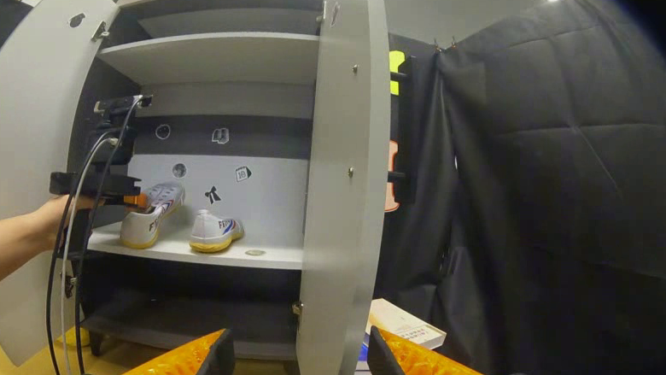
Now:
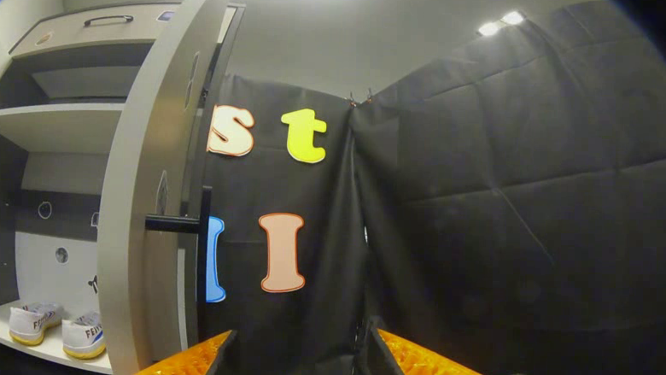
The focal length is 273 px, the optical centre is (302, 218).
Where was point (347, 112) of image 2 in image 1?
[434, 56]
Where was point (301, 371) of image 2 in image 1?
[388, 293]
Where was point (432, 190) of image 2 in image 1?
[517, 126]
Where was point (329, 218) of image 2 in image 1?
[422, 147]
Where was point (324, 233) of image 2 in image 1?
[418, 161]
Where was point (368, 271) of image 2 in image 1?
[457, 201]
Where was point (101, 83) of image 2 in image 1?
[213, 23]
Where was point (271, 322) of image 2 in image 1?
hidden
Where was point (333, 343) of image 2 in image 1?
[419, 271]
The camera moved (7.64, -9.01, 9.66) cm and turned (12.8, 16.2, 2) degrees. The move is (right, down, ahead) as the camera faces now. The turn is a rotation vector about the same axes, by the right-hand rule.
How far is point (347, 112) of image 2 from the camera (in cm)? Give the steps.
In image 1: (434, 56)
Lens distortion: too large to triangulate
Depth by eye: about 120.4 cm
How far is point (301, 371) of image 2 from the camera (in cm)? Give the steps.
In image 1: (388, 293)
Lens distortion: too large to triangulate
Depth by eye: about 96.2 cm
